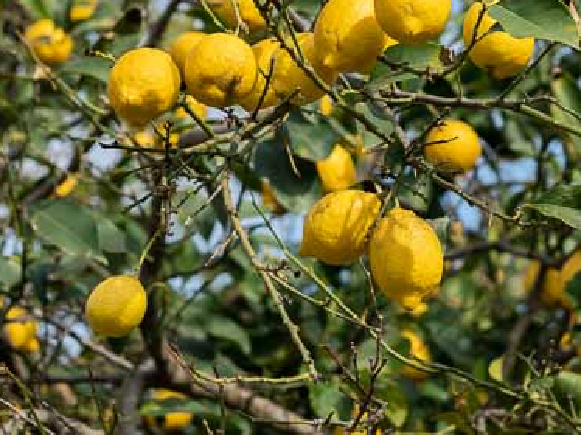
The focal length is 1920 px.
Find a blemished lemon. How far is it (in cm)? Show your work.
Pixel: (406, 258)
Endpoints: (396, 208), (415, 308)
Apparent span = √((415 - 396)² + (308 - 208)²) = 102 px
Actual span ≈ 7.3 cm
Depth = focal length × actual span / apparent span = 1920 × 7.3 / 102 = 137.4 cm
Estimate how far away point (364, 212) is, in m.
1.41
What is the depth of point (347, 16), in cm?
135.6
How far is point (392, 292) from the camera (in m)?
1.39
